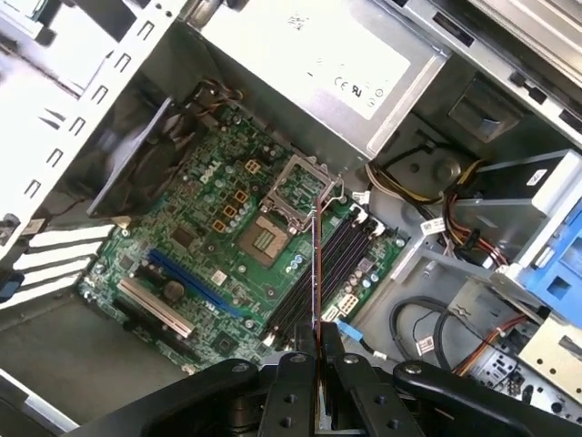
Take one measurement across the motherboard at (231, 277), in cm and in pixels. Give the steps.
Actual span: about 24.7 cm
Opposite edges: (170, 358), (317, 164)
Span in the image = sqrt((317 - 170)^2 + (358 - 164)^2) = 243 px
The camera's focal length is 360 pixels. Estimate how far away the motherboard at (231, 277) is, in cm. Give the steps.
Depth = focal length * actual span / span in the image = 360 * 24.7 / 243 = 36.6 cm
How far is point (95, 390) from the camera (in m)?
0.279
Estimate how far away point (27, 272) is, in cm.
26.8
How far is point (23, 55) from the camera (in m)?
0.360
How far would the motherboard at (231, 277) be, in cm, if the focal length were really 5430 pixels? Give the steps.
Depth = focal length * actual span / span in the image = 5430 * 24.7 / 243 = 551.9 cm
